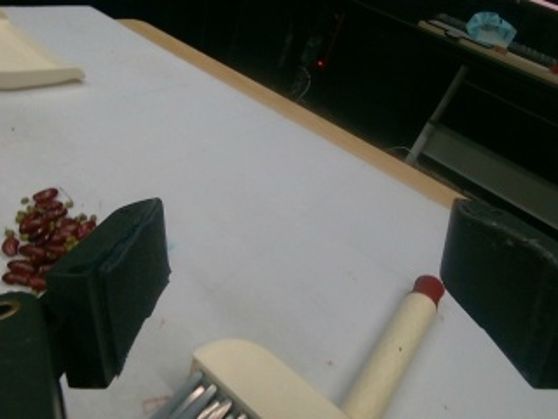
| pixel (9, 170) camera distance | 27.5 cm |
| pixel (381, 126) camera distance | 178.1 cm |
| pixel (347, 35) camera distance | 180.0 cm |
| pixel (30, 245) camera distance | 22.5 cm |
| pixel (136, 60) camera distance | 49.0 cm |
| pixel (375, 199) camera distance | 38.8 cm |
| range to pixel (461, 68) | 144.3 cm |
